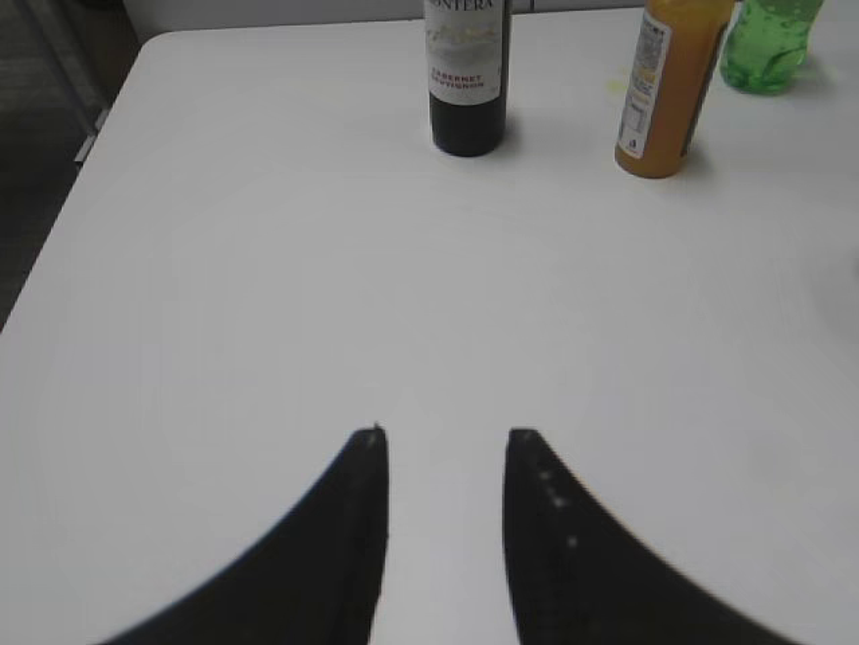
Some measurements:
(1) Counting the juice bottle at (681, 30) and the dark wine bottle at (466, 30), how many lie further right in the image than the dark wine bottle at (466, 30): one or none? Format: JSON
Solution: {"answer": "one"}
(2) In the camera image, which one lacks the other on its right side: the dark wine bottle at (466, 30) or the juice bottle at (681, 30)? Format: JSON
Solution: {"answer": "the juice bottle"}
